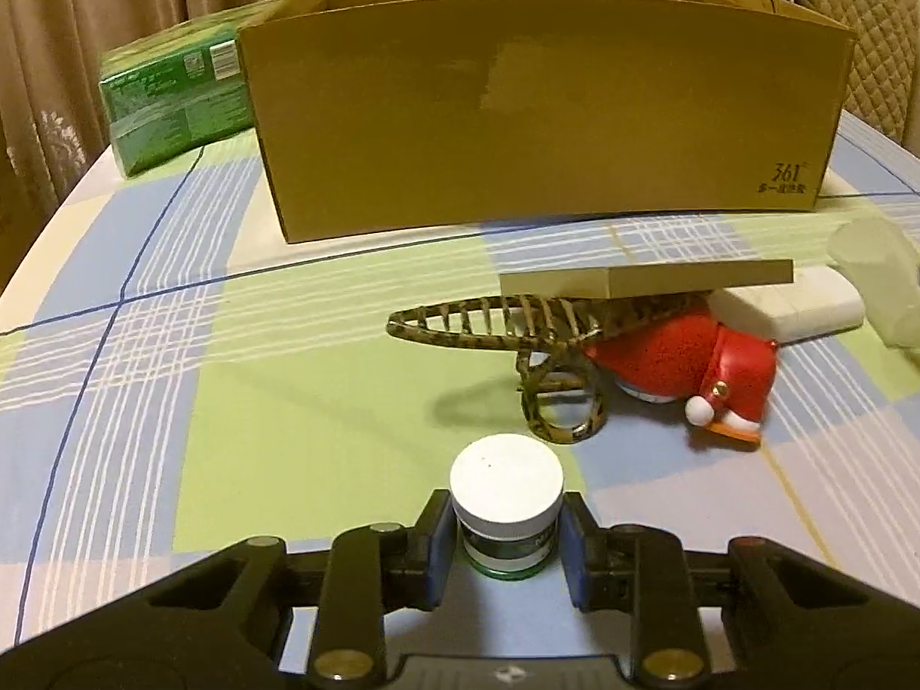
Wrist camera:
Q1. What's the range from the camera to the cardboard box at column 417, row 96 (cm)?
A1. approx. 24.9 cm

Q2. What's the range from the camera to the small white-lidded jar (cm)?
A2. approx. 14.2 cm

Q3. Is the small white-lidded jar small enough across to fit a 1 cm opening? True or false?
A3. false

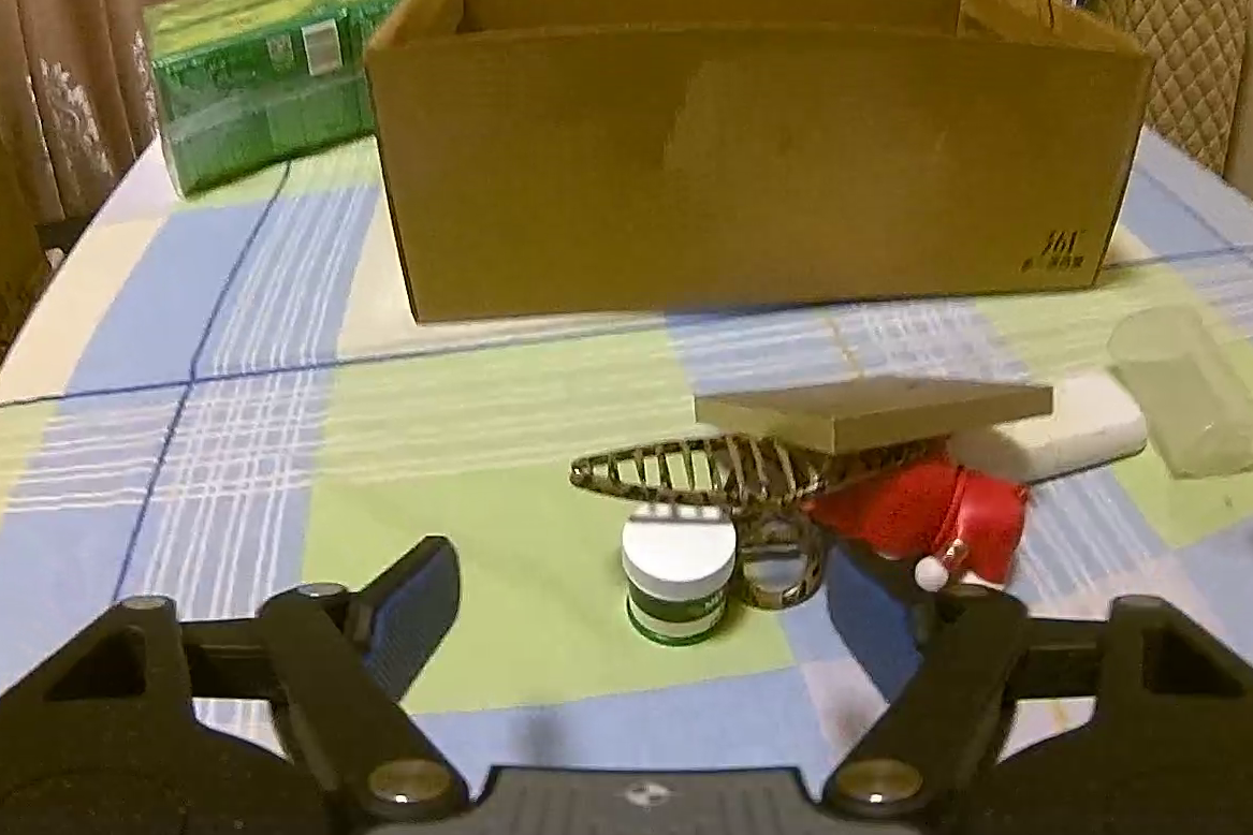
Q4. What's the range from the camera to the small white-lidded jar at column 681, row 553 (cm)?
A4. approx. 21.0 cm

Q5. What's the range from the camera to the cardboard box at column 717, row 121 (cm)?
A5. approx. 29.7 cm

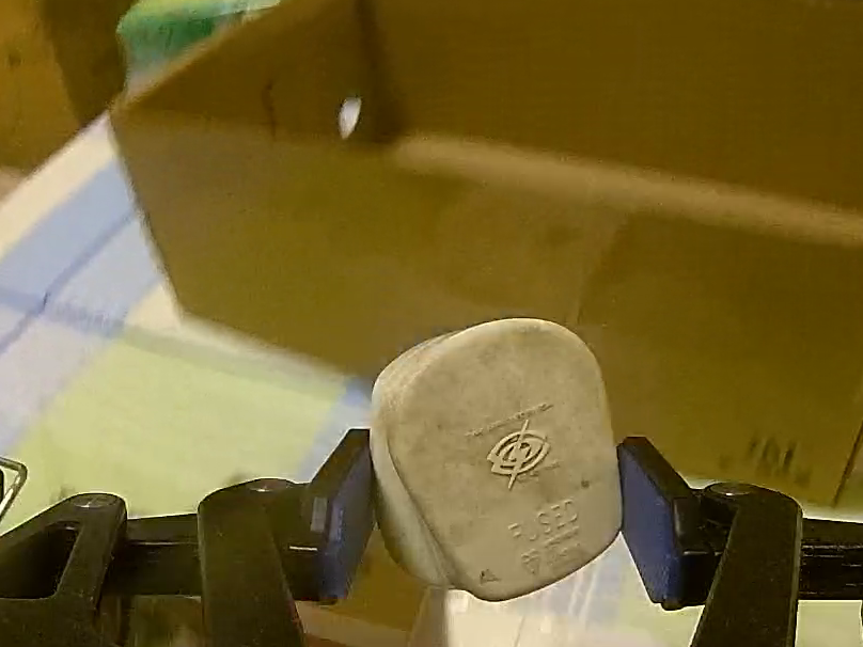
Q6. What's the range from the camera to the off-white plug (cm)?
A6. approx. 12.6 cm

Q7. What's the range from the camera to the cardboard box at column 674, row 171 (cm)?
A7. approx. 46.8 cm

